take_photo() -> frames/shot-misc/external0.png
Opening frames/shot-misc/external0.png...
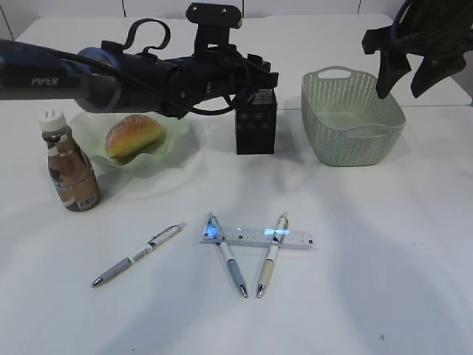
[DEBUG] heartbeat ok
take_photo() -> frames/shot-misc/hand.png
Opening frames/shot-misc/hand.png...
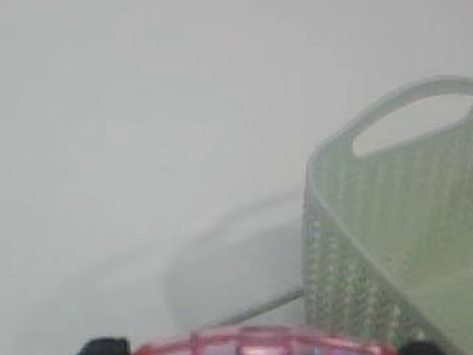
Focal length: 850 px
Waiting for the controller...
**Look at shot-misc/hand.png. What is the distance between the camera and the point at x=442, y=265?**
about 39.1 cm

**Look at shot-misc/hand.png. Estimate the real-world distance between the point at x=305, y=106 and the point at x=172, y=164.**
about 9.8 cm

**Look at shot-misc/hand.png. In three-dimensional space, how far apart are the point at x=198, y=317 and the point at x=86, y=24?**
about 26.2 cm

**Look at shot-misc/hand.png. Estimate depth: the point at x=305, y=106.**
about 50.3 cm

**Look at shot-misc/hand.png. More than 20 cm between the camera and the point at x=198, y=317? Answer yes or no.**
yes

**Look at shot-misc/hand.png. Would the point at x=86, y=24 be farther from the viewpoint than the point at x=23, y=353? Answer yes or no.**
yes

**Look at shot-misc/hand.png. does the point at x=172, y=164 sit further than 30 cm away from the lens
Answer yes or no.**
yes

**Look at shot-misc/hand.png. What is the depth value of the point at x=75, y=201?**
about 41.8 cm

